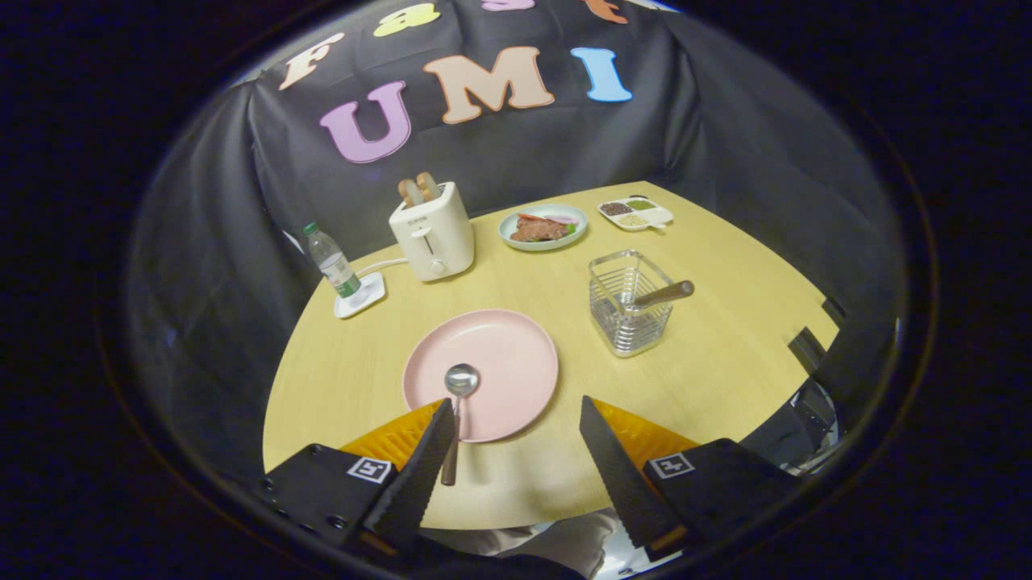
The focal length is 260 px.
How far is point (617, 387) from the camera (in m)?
0.28
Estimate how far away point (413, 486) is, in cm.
6.6
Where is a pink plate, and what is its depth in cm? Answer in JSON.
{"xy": [488, 339], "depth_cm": 37.1}
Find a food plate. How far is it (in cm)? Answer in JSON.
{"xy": [543, 210], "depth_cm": 64.6}
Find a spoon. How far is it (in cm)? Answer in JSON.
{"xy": [460, 377], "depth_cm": 32.1}
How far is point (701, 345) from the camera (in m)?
0.29
